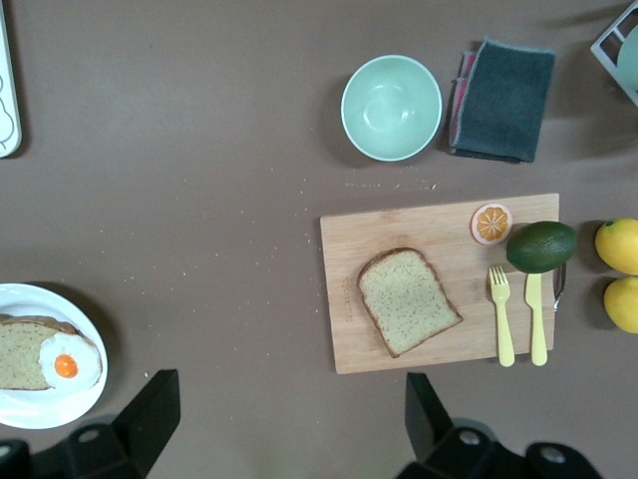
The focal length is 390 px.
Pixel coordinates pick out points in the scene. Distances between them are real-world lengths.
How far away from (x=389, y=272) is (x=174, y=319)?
0.32m

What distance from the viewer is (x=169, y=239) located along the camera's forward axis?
0.53 metres

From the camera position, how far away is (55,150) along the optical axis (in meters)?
0.50

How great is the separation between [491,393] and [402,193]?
350 mm

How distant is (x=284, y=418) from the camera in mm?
602

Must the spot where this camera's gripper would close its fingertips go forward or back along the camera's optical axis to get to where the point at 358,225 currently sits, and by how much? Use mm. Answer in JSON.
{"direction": "forward", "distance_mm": 362}

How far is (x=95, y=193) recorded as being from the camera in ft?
1.70

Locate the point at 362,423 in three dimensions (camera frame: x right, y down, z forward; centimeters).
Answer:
(6.5, 28.9, 60.8)

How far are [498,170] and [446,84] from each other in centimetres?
13.6

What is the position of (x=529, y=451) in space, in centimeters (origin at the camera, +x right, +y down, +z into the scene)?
(5.4, 5.4, 9.8)

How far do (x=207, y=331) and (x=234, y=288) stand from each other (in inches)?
3.11

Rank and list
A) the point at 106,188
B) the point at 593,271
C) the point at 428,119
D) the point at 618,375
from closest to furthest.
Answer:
the point at 428,119 → the point at 106,188 → the point at 593,271 → the point at 618,375

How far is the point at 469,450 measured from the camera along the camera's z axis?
9.9 cm

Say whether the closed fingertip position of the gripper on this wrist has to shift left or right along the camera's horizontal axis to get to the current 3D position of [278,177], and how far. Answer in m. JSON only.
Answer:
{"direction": "left", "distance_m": 0.047}

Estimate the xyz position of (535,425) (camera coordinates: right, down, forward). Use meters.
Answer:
(0.345, 0.297, 0.615)

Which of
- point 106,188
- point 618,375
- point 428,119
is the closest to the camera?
point 428,119

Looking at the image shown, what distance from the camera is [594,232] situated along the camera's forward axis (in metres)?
0.54

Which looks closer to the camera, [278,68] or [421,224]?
[278,68]

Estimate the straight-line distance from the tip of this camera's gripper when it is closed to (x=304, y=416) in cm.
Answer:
48.9

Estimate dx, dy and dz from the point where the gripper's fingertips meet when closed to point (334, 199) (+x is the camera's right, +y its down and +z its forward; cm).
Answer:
(2.8, -11.7, 36.4)

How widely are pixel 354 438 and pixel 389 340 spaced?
0.19 meters

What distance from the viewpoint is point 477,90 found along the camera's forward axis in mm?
475

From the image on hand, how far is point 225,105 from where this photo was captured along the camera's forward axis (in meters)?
0.50

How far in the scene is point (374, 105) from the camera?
0.49 metres

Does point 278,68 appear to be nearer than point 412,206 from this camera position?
Yes

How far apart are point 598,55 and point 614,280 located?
31.4cm

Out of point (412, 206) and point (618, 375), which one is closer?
point (412, 206)
